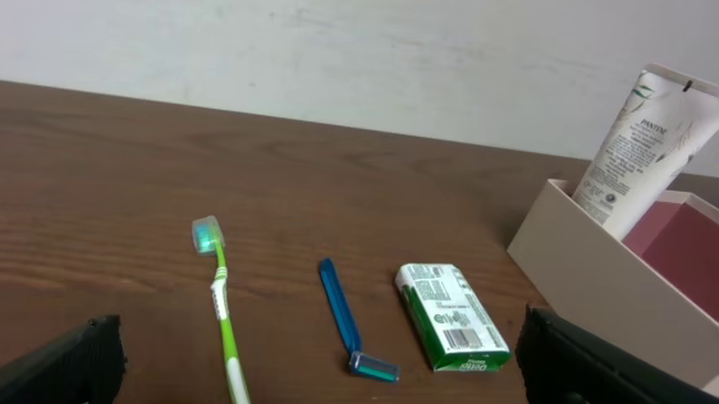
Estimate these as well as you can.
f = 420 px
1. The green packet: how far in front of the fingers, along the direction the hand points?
142 millimeters
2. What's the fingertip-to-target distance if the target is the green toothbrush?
264 millimeters
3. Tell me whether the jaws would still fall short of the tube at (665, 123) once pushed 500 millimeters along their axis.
no
